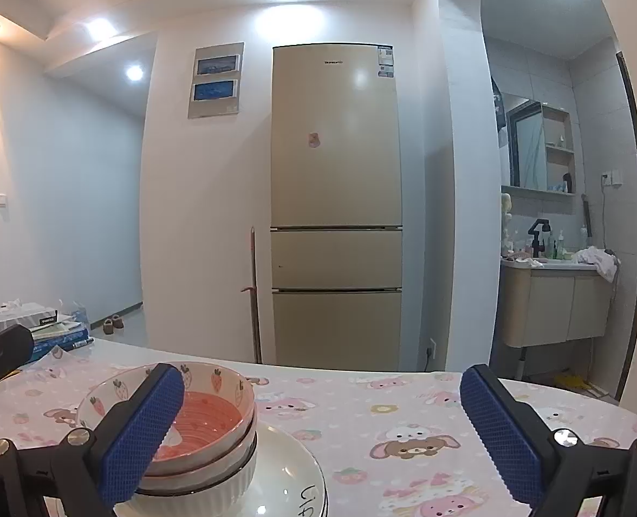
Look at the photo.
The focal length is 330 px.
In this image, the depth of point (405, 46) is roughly 5.5 feet.
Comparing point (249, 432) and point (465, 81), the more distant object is point (465, 81).
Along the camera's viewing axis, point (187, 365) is 0.8 feet out.
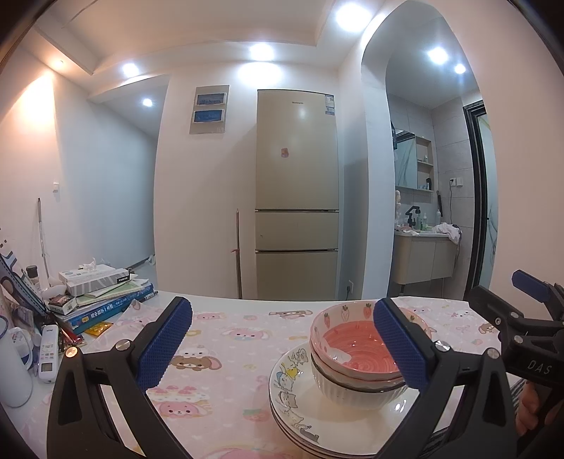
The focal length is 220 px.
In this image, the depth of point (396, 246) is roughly 5.0 feet.
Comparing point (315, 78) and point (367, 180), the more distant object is point (315, 78).
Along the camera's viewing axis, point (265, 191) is 4.1 feet out.
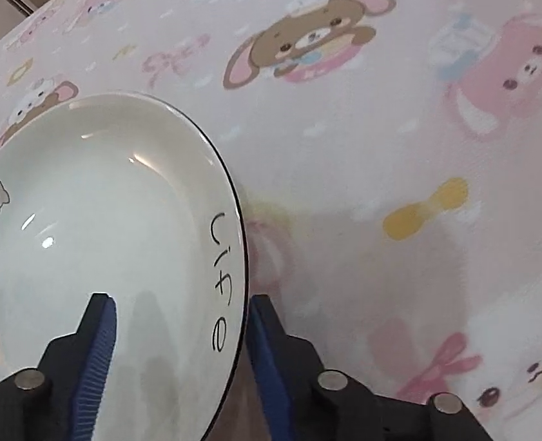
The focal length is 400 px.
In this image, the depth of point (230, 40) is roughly 0.7 feet.
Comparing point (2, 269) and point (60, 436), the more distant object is point (2, 269).
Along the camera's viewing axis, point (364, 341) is 0.4 feet out.
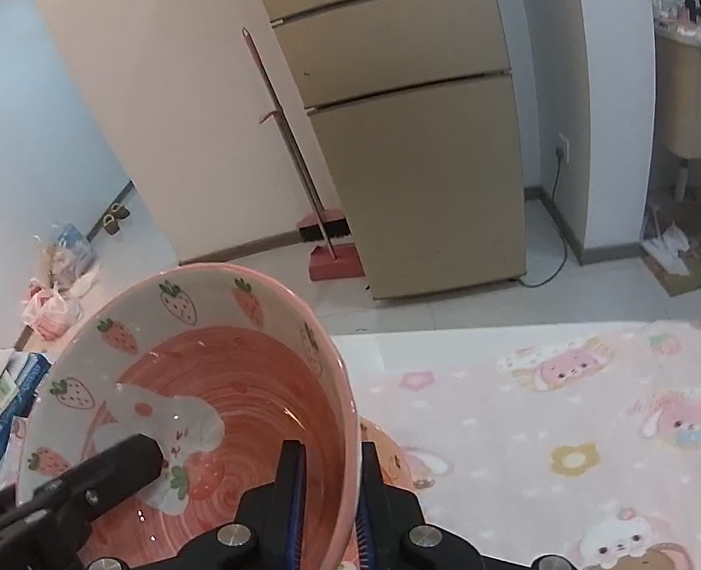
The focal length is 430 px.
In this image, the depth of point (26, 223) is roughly 7.0 feet.
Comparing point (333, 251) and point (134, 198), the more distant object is point (134, 198).
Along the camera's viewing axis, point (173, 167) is 5.2 feet out.
